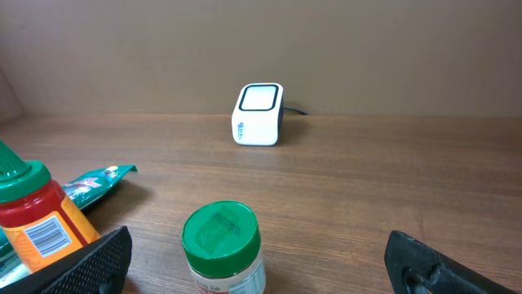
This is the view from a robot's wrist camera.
**Question:** Does the hand show up to the right of the barcode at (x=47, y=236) in the frame?
**Answer:** Yes

**Question:** To reach the green packet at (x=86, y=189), does the jar lid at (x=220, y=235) need to go left or right, judging by the image?
**Answer:** Left

**Question:** Assuming the green packet stays put, should the jar lid be carried down or up in the picture to reach it?
**Answer:** Up

**Question:** Does sliding the jar lid across to the green packet bring it closer to the camera or take it farther from the camera?
**Answer:** Farther

**Question:** With the green packet as the fixed target, is the barcode moved down or up in the image?
**Answer:** Up

**Question:** Moving 70 mm along the pointing direction, do the gripper's fingertips overshoot the barcode?
**Answer:** No

